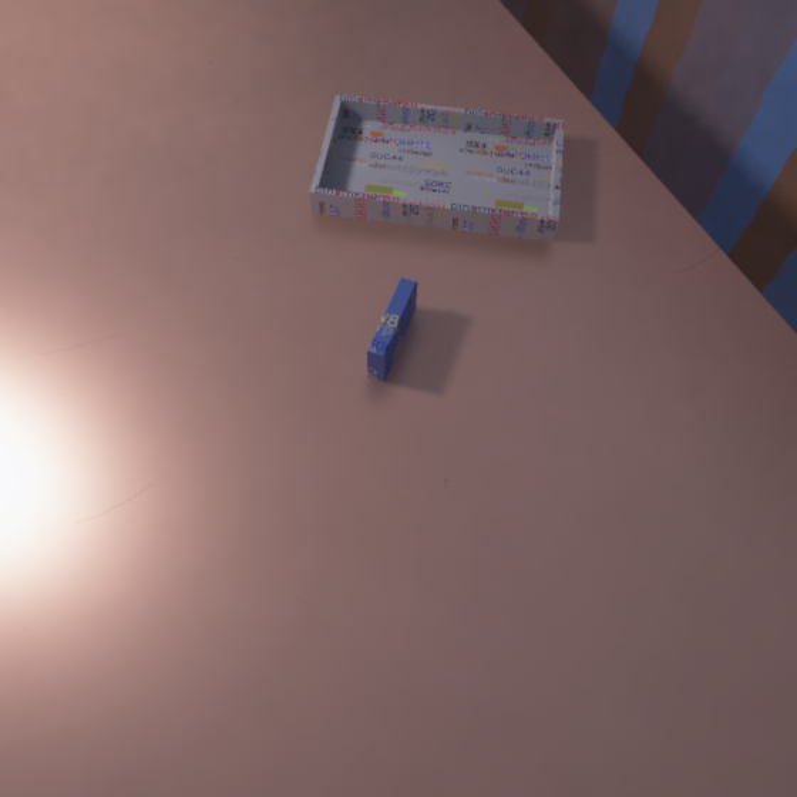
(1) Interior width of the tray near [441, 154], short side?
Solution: 8.8 cm.
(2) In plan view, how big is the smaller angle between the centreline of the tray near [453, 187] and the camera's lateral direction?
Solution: 8°.
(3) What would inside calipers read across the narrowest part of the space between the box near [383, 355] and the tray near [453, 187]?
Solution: 6.8 cm.
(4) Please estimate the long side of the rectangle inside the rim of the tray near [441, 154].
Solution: 15.8 cm.
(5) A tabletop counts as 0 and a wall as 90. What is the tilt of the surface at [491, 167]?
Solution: 0°.
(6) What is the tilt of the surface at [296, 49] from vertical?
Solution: 90°.
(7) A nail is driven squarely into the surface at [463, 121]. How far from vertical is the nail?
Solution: 89°.
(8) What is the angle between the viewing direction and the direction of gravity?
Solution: 29°.
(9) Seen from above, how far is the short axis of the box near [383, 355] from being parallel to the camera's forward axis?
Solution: 70°.
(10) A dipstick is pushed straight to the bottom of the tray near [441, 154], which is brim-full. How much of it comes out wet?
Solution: 1.5 cm.
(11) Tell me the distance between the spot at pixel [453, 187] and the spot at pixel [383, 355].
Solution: 16.5 cm.
